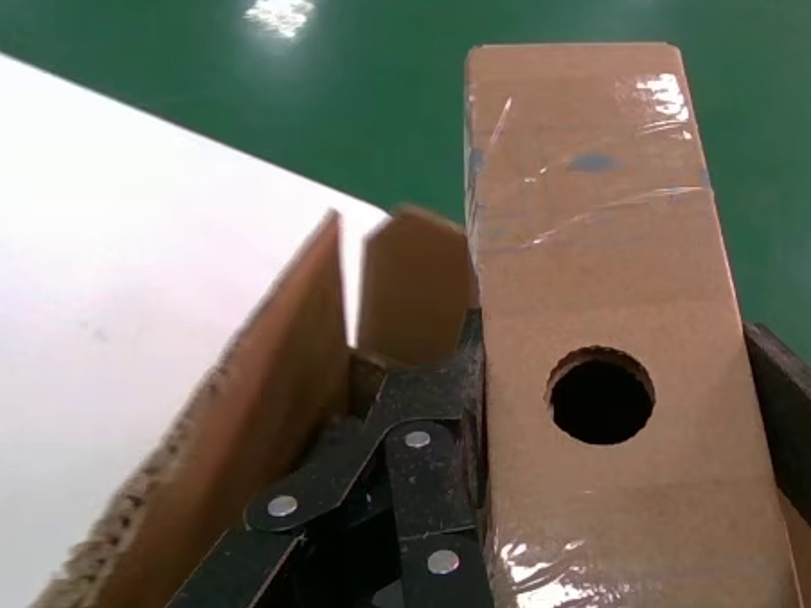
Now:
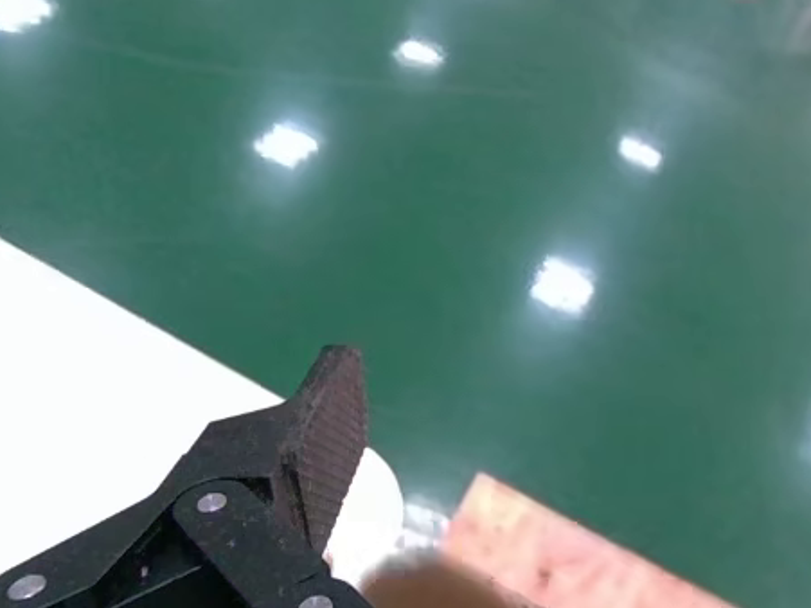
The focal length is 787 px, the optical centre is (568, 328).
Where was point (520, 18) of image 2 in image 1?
out of view
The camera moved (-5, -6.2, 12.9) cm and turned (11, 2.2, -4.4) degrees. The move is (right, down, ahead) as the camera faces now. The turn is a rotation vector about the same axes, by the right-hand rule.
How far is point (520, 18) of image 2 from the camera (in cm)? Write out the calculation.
Same point in image 1: out of view, so can't triangulate
Depth by eye: about 84.2 cm
